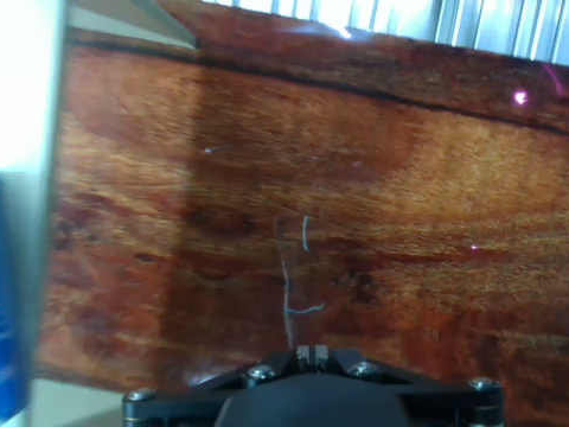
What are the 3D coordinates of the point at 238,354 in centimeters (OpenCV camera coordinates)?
(-4.8, 15.0, 57.8)

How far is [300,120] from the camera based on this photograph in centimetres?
54.2

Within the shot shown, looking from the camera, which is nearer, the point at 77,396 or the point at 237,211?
the point at 237,211

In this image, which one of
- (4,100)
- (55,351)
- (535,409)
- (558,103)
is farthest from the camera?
(55,351)

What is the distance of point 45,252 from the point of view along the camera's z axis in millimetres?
321

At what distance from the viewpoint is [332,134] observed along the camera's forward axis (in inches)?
21.26

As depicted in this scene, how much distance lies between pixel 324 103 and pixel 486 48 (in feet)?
0.56

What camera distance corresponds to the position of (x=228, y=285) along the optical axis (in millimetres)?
570

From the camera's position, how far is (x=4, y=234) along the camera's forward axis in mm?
310

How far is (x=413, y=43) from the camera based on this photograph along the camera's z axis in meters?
0.52

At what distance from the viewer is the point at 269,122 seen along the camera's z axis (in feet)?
1.79

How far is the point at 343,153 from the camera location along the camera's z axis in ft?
1.78

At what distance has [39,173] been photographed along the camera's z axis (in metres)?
0.31

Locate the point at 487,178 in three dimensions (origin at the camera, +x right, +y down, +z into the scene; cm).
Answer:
(20.6, -3.5, 53.0)

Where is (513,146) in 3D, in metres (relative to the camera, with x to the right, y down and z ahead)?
(0.230, -0.067, 0.524)

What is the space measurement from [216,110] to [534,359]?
41.9 centimetres

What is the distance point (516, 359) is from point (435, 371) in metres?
0.09

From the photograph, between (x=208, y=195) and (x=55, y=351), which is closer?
(x=208, y=195)

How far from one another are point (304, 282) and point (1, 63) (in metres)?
0.35

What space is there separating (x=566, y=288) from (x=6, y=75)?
0.52m

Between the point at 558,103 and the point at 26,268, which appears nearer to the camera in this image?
the point at 26,268

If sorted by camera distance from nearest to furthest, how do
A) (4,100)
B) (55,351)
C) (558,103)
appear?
(4,100)
(558,103)
(55,351)
